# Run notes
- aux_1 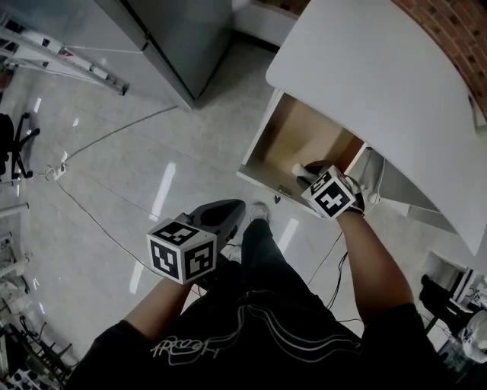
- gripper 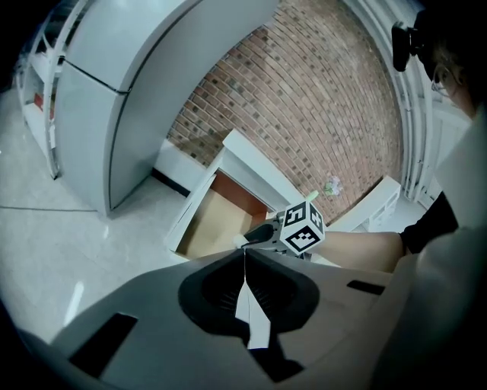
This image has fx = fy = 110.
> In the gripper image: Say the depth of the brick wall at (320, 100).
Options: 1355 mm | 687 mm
687 mm
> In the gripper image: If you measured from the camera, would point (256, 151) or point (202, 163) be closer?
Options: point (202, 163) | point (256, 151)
point (256, 151)
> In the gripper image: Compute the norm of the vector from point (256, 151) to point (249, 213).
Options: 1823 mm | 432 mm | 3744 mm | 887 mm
432 mm
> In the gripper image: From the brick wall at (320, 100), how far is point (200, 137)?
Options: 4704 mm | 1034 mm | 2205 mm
1034 mm
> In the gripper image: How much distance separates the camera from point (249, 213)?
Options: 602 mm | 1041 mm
602 mm
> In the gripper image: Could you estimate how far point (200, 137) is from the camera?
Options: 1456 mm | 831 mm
831 mm
